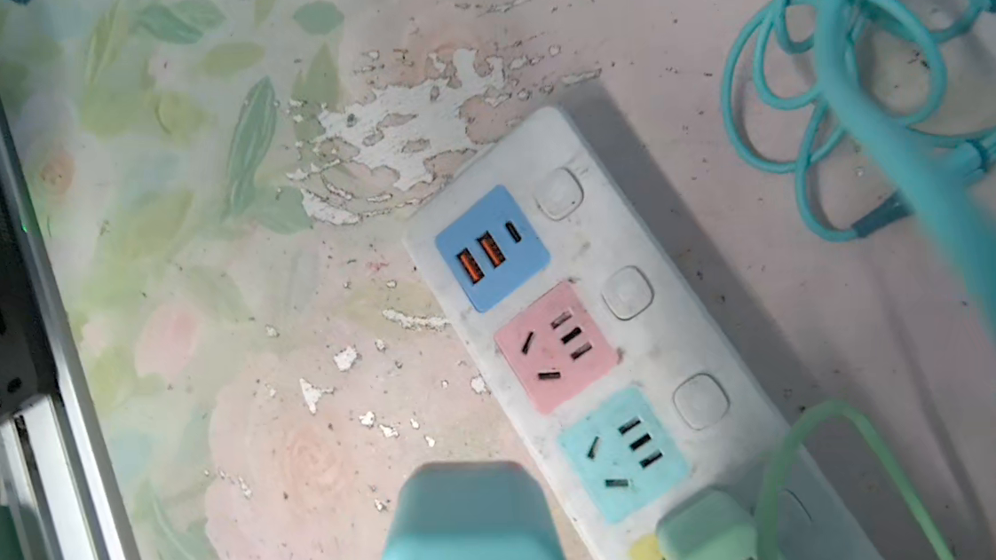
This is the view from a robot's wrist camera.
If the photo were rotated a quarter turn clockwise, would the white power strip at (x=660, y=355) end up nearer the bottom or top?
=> Bottom
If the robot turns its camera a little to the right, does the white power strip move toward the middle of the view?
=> Yes
